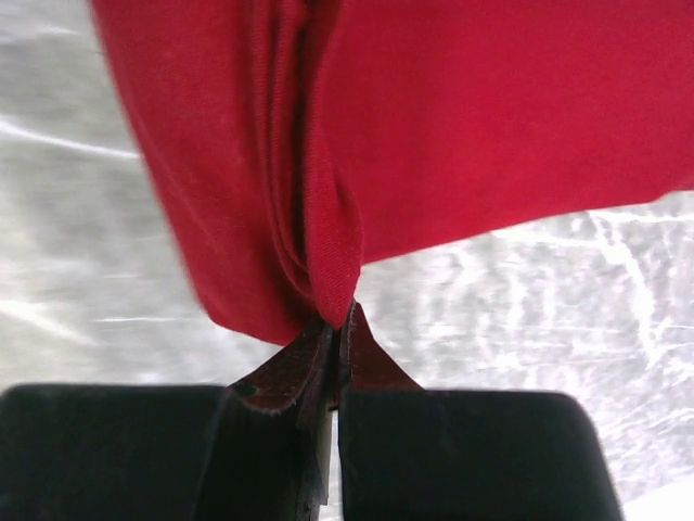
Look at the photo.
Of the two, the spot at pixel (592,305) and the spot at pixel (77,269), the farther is the spot at pixel (592,305).
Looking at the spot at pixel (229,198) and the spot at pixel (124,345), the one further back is the spot at pixel (124,345).
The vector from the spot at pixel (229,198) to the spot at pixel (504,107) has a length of 0.132 m.
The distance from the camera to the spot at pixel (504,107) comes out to 0.199 m.
